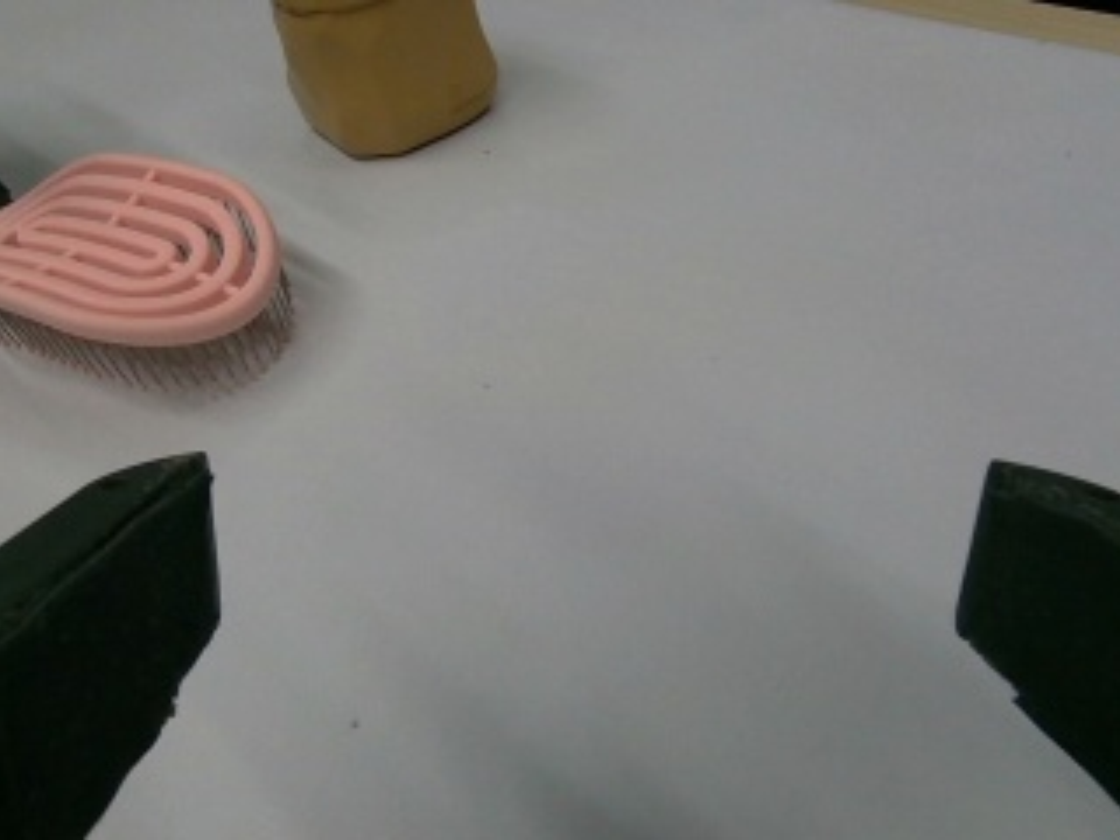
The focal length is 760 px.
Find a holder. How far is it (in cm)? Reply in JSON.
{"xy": [383, 61], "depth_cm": 27.7}
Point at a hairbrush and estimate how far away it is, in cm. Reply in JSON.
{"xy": [120, 236], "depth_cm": 23.6}
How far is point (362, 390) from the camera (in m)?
0.222
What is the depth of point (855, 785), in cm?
13.9
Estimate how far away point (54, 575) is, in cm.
6.3
